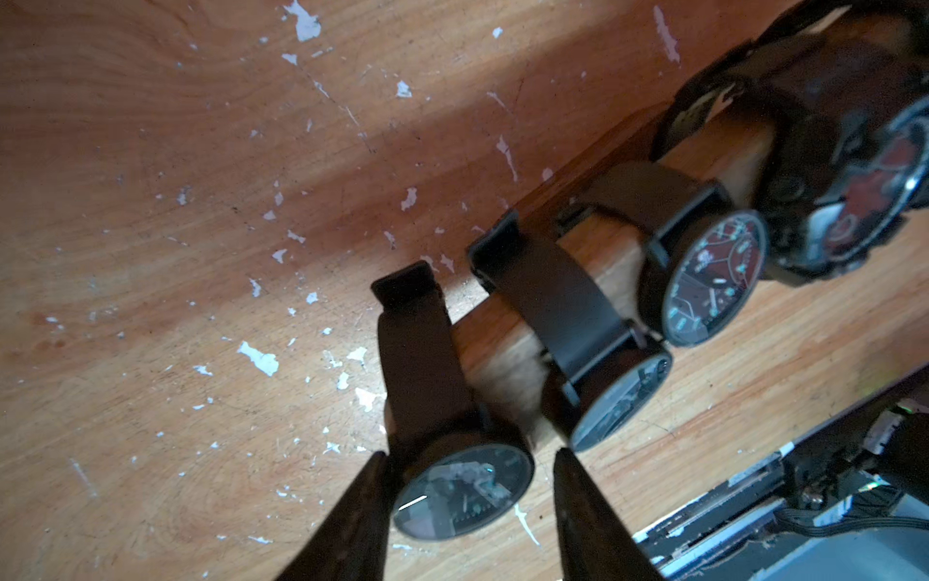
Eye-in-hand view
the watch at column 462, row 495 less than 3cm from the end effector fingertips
Yes.
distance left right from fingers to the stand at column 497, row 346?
0.7cm right.
